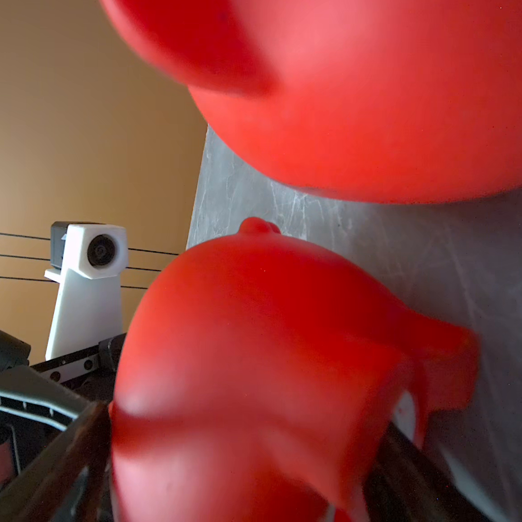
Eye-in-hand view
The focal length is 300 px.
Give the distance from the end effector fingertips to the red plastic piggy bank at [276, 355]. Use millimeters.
40

